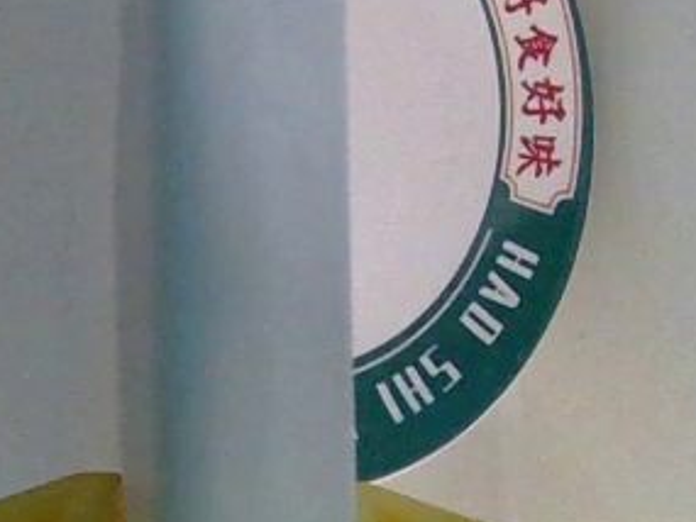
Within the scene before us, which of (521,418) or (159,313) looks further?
(521,418)

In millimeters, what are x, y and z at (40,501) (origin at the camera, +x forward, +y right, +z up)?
(81, -27, -21)

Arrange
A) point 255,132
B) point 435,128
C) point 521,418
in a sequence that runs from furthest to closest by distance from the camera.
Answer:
point 521,418, point 435,128, point 255,132

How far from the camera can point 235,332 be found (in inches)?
2.46

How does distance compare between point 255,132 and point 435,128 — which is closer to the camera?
point 255,132

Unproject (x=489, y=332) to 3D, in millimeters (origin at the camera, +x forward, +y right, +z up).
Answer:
(261, 36, -18)

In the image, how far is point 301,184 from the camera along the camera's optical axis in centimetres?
6.4

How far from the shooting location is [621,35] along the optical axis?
11.00 inches

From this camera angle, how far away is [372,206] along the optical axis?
25.3cm

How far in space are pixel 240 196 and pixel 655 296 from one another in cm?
23.9

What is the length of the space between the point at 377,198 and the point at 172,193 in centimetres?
19.2

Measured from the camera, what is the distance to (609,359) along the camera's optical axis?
0.291 metres

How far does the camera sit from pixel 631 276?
0.942 feet

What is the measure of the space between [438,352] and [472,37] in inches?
3.31

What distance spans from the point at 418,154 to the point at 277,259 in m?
0.196

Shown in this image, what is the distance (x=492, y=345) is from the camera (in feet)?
0.857

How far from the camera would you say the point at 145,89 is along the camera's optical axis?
64mm

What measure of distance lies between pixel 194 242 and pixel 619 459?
0.815ft

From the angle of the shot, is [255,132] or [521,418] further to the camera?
[521,418]

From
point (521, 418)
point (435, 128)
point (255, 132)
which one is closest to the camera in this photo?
point (255, 132)

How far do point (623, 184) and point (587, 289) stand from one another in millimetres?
33

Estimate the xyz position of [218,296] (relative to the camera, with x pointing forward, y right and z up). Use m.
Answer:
(0.062, -0.009, -0.002)

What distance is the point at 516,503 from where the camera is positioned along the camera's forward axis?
0.302 meters
